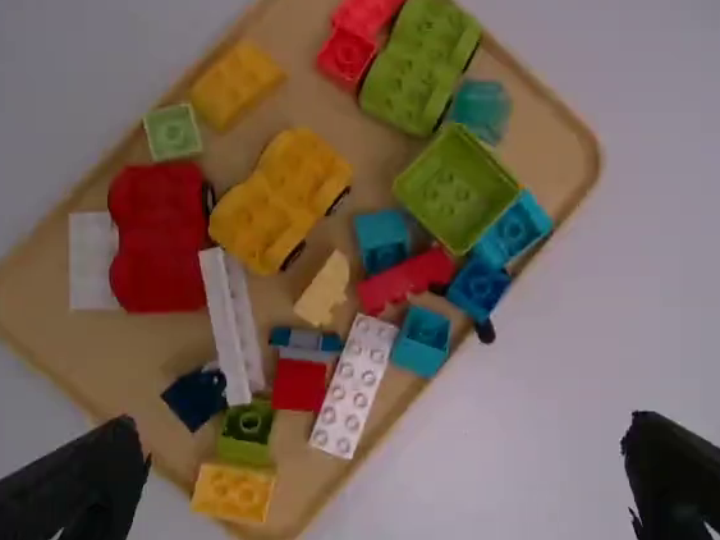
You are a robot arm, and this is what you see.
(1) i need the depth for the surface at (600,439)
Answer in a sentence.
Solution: The camera is 366 mm from the surface at (600,439).
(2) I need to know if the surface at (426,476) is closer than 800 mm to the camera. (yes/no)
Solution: Yes
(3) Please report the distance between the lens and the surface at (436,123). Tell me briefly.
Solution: Around 345 mm.
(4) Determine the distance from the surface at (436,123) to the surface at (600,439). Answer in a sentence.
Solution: I get 263 mm.
